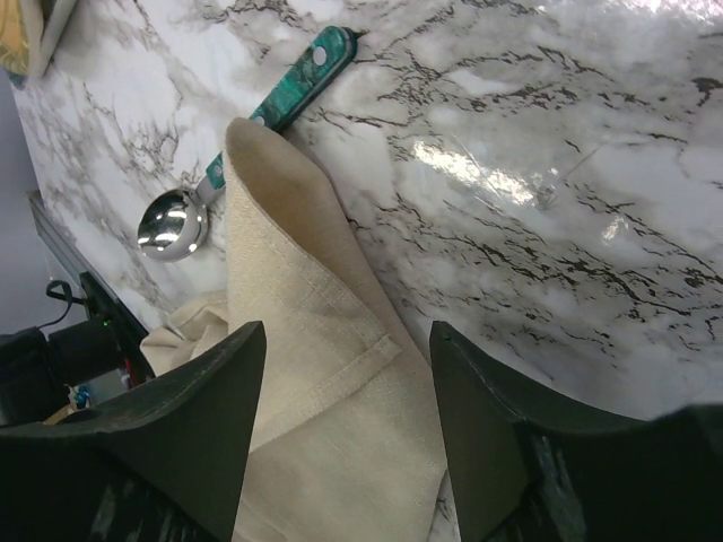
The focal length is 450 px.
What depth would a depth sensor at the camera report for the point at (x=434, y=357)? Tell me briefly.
Estimated at 141 millimeters.
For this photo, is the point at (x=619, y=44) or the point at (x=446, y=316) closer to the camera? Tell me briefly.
The point at (x=619, y=44) is nearer.
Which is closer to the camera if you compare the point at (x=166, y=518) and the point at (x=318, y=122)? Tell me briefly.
the point at (x=166, y=518)
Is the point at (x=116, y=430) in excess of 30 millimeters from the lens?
yes
